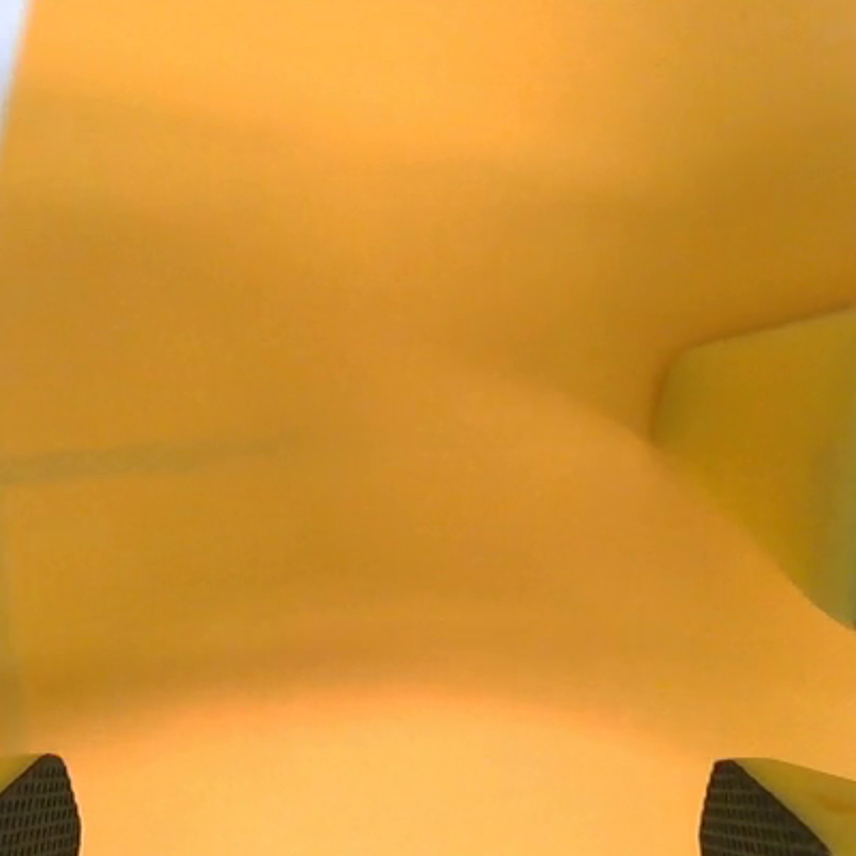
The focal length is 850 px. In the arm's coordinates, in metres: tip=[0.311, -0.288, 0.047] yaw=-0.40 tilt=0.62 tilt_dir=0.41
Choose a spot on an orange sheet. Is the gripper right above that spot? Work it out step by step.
Orange sheet: pixel (302, 536)
Going straight down, the gripper lands at: (273, 705)
Gap right in the picture ≈ 0.004 m
Gap up in the picture ≈ 0.026 m
Picture right, in the arm's axes = (cos(yaw), sin(yaw)) = (cos(-0.40), sin(-0.40)) = (0.921, -0.389)
Picture up, in the arm's axes = (-sin(yaw), cos(yaw)) = (0.389, 0.921)
Move = gap right × picture right + gap up × picture up = 0.004 × (0.921, -0.389) + 0.026 × (0.389, 0.921) = (0.014, 0.022) m
New position = tip + move = (0.311, -0.288) + (0.014, 0.022) = (0.325, -0.266) m
Distance to move = √(0.014² + 0.022²) = 0.026 m
Lined up (within 0.02 m)? 0.026 ≥ 0.02, so no
